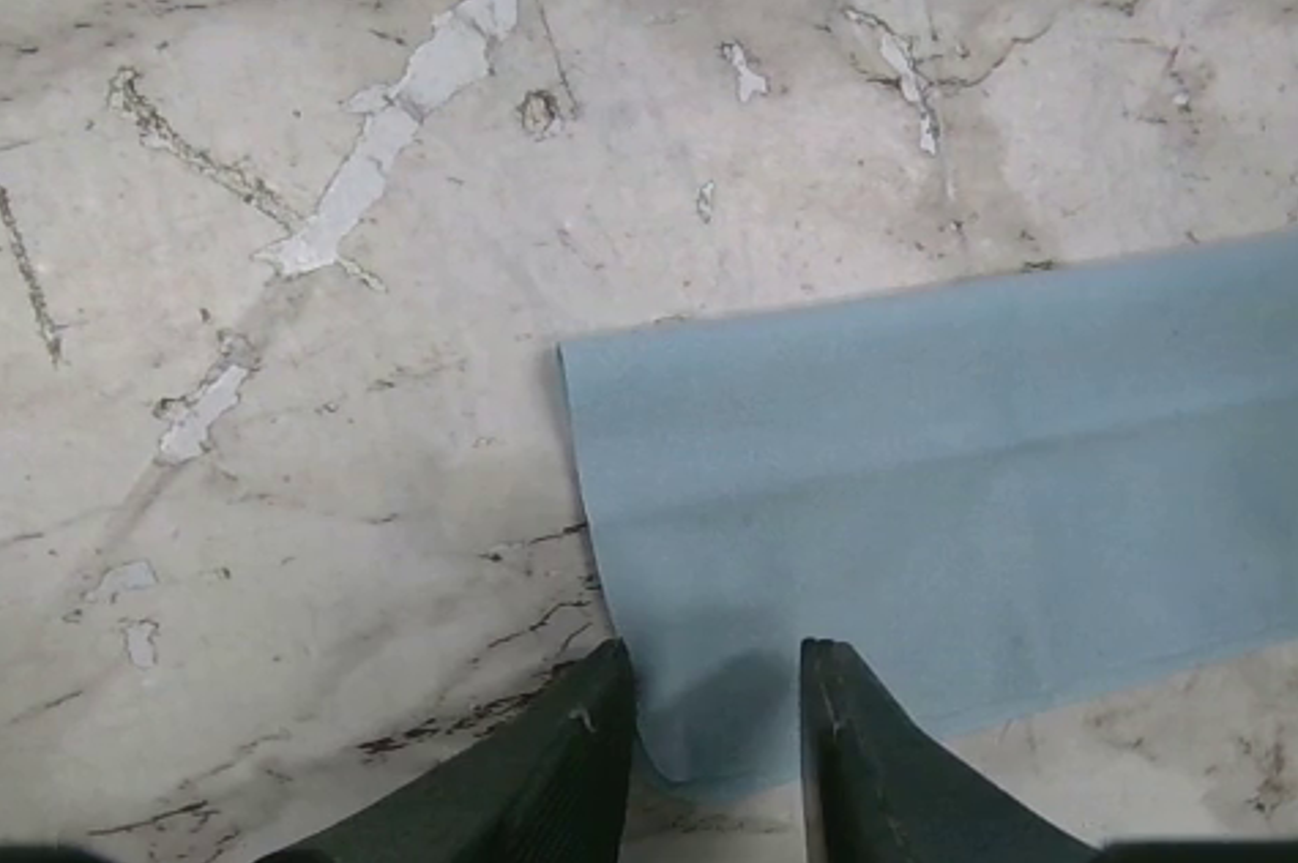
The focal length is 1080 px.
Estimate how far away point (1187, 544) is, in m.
0.181
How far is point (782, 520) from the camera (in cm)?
15.8
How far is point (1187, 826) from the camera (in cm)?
18.6
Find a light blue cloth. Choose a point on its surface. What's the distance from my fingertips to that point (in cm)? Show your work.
Where the fingertips would meet: pixel (714, 663), depth ≈ 14.9 cm
Light blue cloth: pixel (1058, 487), depth ≈ 17.2 cm
Ahead = object depth - fingertip depth = 17.2 - 14.9 = 2.3 cm
Right of the fingertips ≈ 5.4 cm
Down from the fingertips ≈ -2.5 cm
Straight-line distance = √(ahead² + right² + down²) = √(2.3² + 5.4² + (-2.5)²) = 6.4 cm
